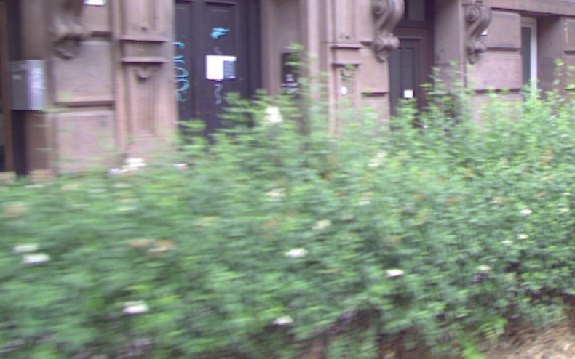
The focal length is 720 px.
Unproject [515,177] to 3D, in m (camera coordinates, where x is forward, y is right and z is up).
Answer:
(3.37, 1.09, 0.01)

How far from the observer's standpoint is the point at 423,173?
3.32 metres

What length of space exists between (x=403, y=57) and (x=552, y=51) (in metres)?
2.32

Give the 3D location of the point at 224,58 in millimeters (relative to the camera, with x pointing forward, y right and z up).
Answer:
(6918, -590, 1119)

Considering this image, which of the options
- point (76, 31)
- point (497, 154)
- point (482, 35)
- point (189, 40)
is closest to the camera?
point (497, 154)

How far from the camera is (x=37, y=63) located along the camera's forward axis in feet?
16.6

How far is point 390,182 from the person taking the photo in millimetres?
2938

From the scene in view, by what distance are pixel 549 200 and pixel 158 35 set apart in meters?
3.21

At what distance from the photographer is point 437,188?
3.09 m

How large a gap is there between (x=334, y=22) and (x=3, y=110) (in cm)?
290

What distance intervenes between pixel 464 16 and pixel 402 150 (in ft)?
17.2

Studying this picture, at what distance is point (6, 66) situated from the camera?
5310mm

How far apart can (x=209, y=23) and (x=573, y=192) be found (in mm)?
4151

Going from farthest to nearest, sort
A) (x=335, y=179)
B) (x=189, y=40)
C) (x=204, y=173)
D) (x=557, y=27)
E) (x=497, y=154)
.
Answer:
(x=557, y=27)
(x=189, y=40)
(x=497, y=154)
(x=335, y=179)
(x=204, y=173)

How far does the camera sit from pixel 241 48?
6.96 metres

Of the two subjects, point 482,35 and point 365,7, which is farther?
point 482,35

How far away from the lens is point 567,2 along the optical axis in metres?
9.25

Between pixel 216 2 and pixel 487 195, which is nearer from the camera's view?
pixel 487 195

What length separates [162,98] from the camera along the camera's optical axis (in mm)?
5584

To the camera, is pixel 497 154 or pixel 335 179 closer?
pixel 335 179

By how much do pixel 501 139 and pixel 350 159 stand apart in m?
0.93

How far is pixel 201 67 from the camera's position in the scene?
6.76m

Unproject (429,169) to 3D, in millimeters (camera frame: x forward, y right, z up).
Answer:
(3329, 666, 45)
